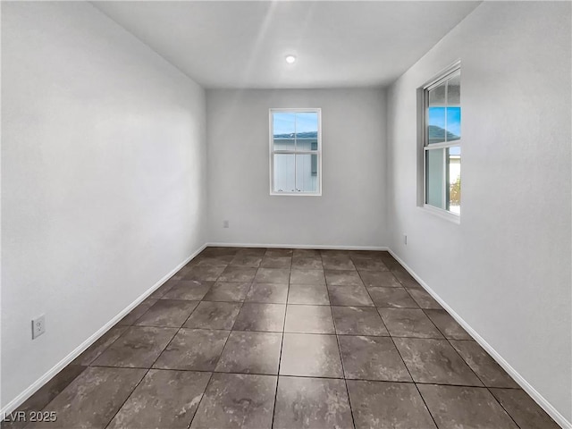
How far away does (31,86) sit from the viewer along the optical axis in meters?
1.75

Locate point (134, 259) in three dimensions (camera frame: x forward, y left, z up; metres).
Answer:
(2.86, 1.39, -0.41)

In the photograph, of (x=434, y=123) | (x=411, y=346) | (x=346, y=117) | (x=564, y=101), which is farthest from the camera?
(x=346, y=117)

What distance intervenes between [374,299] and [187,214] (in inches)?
104

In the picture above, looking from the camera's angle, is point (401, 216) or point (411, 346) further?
point (401, 216)

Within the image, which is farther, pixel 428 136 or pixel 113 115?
pixel 428 136

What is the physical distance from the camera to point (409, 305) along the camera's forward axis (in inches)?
114

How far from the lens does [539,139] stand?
169 centimetres

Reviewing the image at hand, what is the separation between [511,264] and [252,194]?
369 centimetres

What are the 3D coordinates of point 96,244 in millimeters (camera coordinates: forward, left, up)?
(2314, 1405, -223)

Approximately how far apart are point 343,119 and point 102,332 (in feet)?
13.4

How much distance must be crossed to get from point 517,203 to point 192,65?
3478mm

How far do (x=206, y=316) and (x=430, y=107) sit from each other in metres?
3.13

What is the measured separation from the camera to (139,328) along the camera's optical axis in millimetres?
2486

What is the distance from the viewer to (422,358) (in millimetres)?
2070

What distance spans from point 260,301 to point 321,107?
3163 mm

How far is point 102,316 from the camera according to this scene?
2.40 m

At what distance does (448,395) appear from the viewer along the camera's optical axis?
173 centimetres

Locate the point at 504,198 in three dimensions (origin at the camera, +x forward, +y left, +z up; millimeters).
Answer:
(1983, -1392, 100)

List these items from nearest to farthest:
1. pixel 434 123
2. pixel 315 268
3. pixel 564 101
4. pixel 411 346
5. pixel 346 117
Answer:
pixel 564 101 → pixel 411 346 → pixel 434 123 → pixel 315 268 → pixel 346 117

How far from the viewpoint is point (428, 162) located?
3.46m

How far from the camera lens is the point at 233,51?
3.18 m

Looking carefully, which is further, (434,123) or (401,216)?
(401,216)
